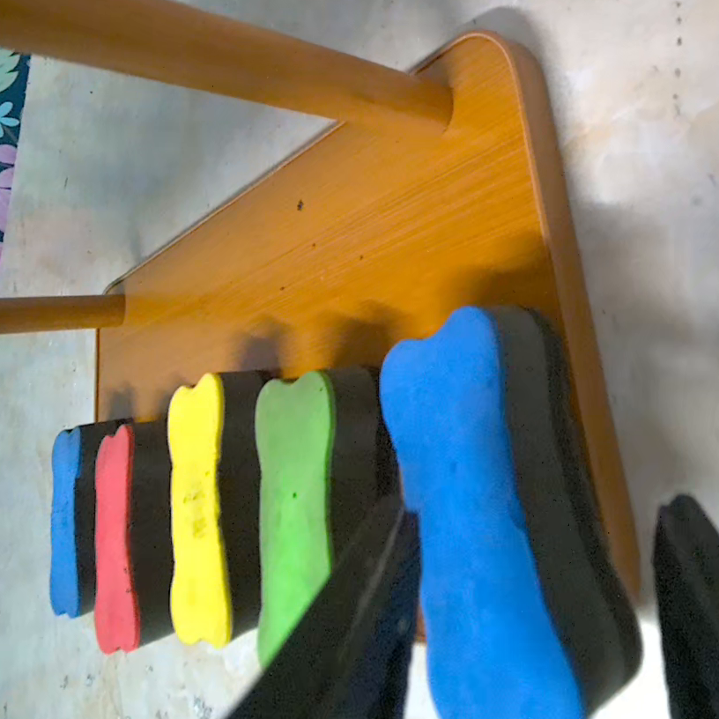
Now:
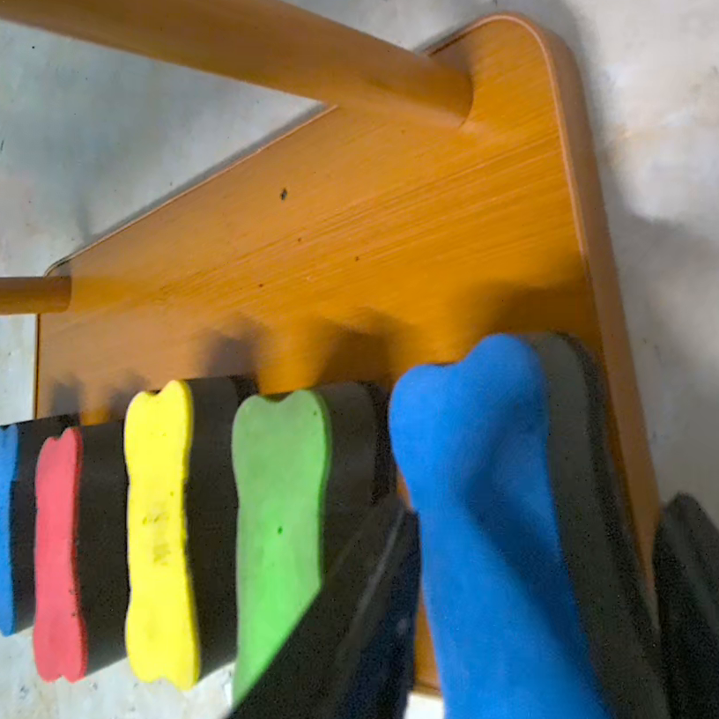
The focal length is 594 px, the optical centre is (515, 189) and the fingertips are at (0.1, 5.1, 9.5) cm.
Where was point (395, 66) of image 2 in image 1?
[380, 82]
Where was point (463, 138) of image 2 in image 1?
[445, 143]
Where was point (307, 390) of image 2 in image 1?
[315, 371]
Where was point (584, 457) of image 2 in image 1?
[543, 411]
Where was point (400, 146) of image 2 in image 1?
[394, 155]
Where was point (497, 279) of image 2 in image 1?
[475, 265]
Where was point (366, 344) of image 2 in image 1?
[370, 332]
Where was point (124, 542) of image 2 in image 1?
[169, 521]
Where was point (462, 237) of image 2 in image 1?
[447, 231]
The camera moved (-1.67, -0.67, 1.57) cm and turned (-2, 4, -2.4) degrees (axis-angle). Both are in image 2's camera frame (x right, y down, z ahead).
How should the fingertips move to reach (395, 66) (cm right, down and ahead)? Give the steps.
Match in image 1: (380, 82)
Lens distortion: small
Without the rotation = (380, 82) rotated by (2, -4, 2.4) degrees = (340, 52)
Shift in x = 340 - 395 = -55 px
Pixels from centre = 340 - 515 = -175 px
Depth = (focal length · move right - pixels from centre · move ahead) / shift = (594 · (-1.67) - (-175) · 1.57) / (-55) = (-991.98 - (-274.75)) / (-55) = -717.23 / (-55) = 13.0 cm
Right of the camera ≈ -2.6 cm
Down from the camera ≈ -2.5 cm
Offset = (right, down, depth) - fingertips = (-2.6, -2.5, 13.0) - (0.1, 5.1, 9.5) = (-2.7, -7.6, 3.5) cm
Would the fingertips close on that exact spot? no
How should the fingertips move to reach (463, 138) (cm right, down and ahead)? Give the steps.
Match in image 1: (445, 143)
Lens distortion: small
Without the rotation = (445, 143) rotated by (2, -4, 2.4) degrees = (405, 118)
Shift in x = 405 - 463 = -58 px
Pixels from centre = 405 - 515 = -110 px
Depth = (focal length · move right - pixels from centre · move ahead) / shift = (594 · (-1.67) - (-110) · 1.57) / (-58) = (-991.98 - (-172.7)) / (-58) = -819.28 / (-58) = 14.1 cm
Right of the camera = (x - centre x) · depth / focal length = (463 - 515) · 14.1 / 594 = -1.2 cm
Down from the camera = (y - centre y) · depth / focal length = (138 - 189) · 14.1 / 594 = -1.2 cm
Offset = (right, down, depth) - fingertips = (-1.2, -1.2, 14.1) - (0.1, 5.1, 9.5) = (-1.3, -6.3, 4.6) cm
Would the fingertips close on that exact spot? no
